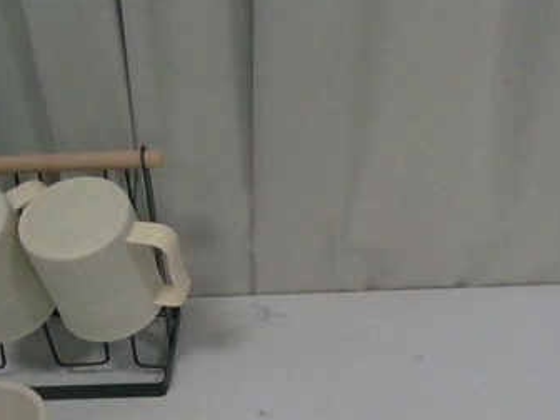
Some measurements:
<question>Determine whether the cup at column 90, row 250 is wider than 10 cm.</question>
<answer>nope</answer>
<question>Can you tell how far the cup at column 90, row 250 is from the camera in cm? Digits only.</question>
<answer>41.8</answer>
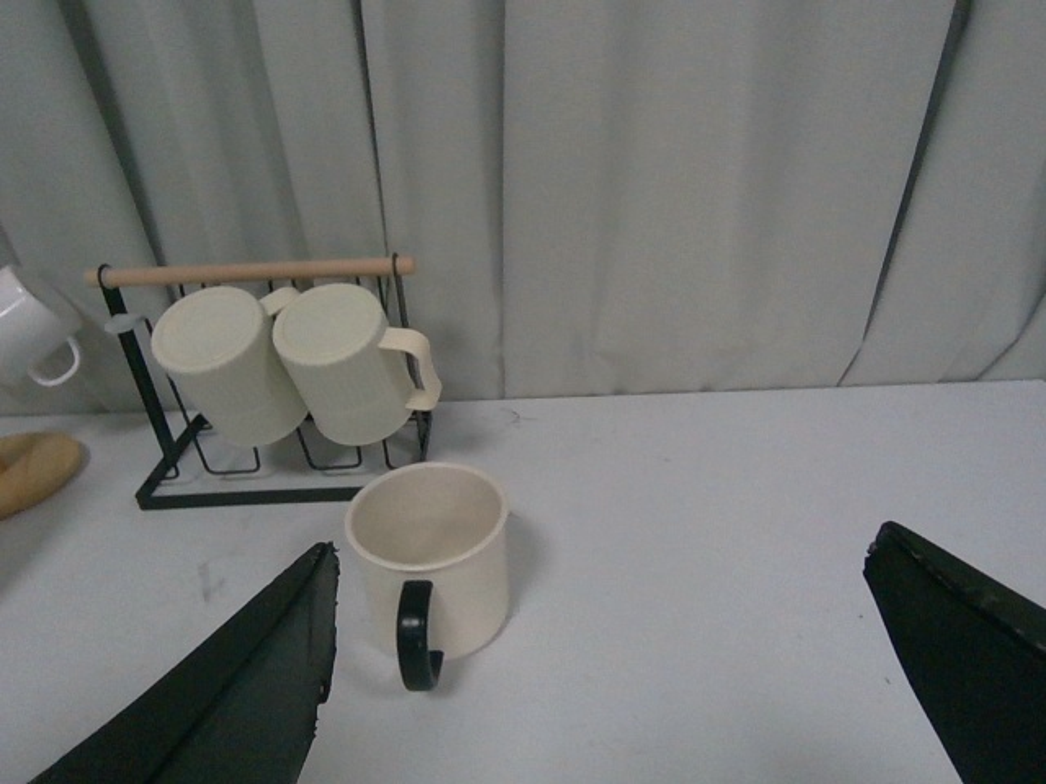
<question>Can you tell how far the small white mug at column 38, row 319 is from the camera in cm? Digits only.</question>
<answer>49.3</answer>
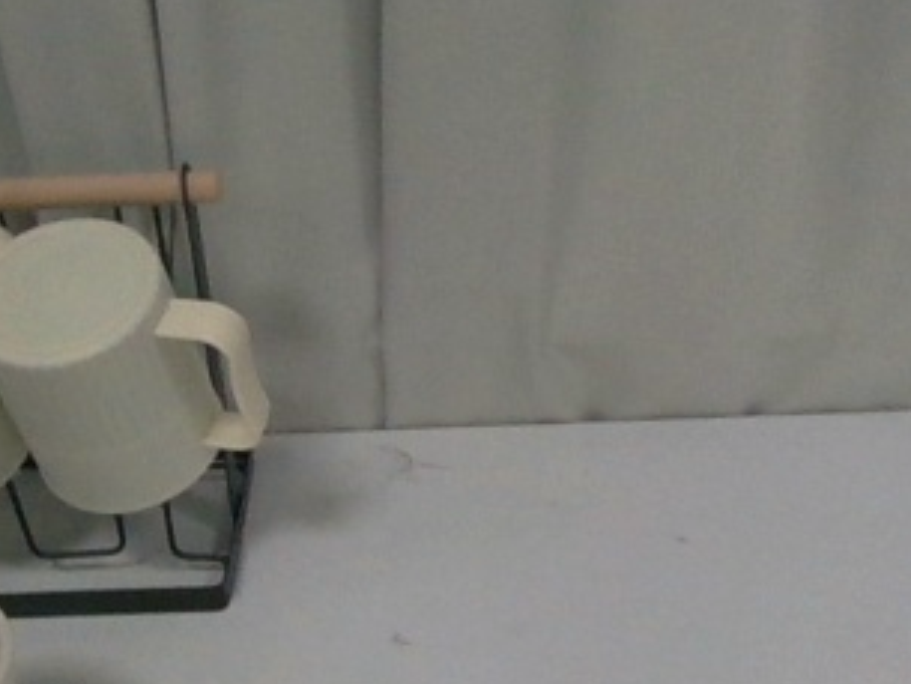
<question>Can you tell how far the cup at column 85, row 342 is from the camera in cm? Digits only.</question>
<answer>42.2</answer>
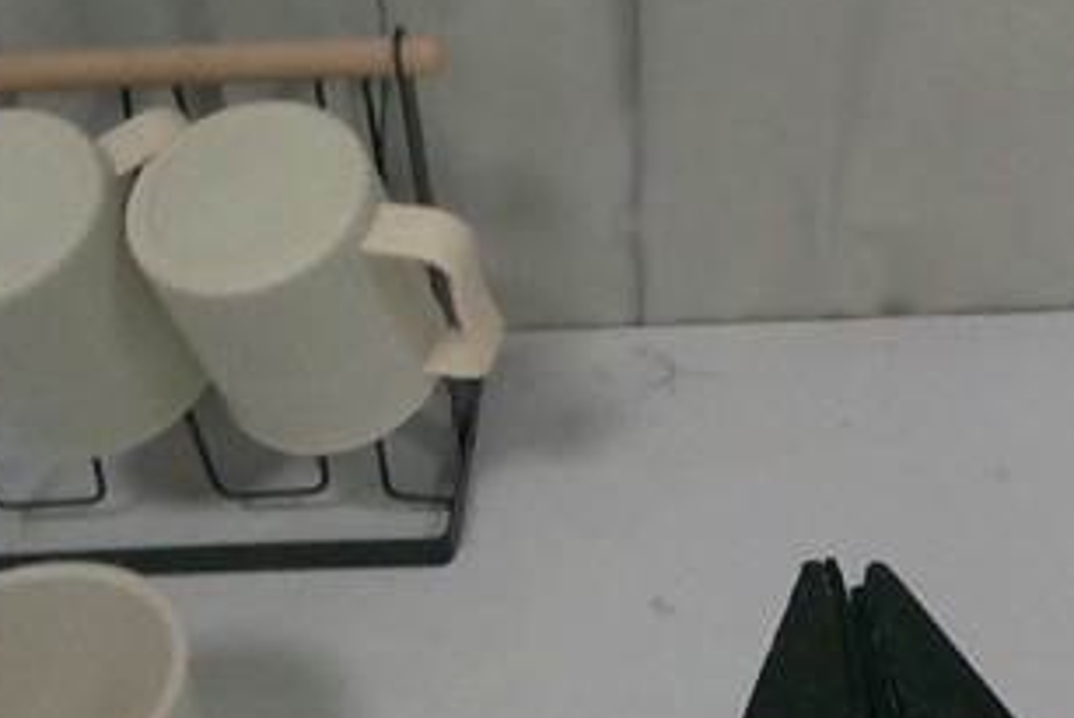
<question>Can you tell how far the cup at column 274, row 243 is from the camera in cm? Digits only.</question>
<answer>40.6</answer>
